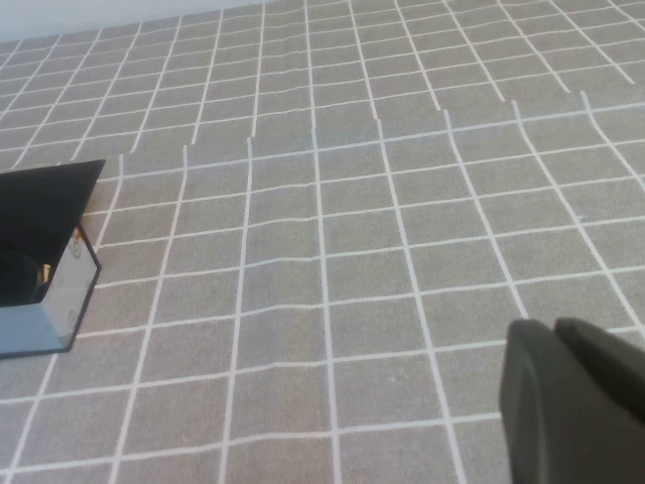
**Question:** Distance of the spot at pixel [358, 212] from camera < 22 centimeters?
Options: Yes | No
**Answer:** No

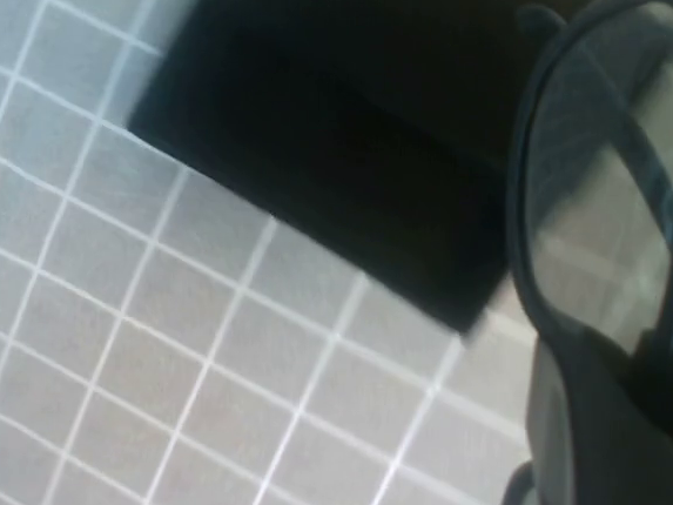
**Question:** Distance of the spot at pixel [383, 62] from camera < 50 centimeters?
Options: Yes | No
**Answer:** Yes

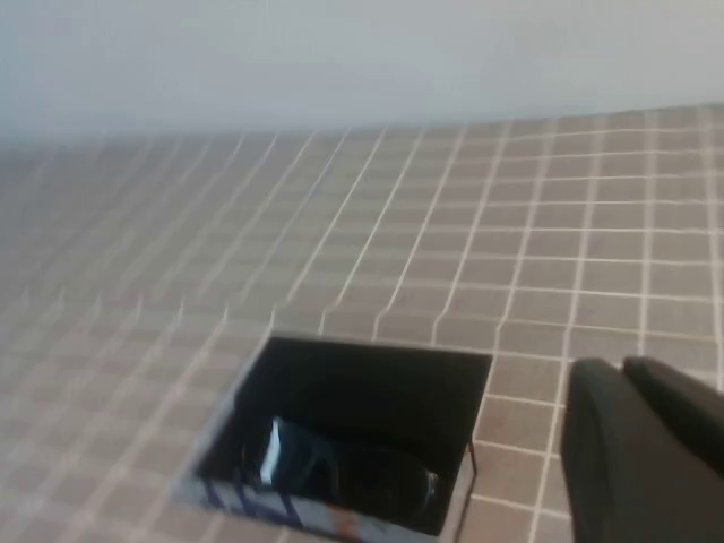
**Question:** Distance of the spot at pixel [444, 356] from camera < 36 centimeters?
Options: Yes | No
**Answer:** No

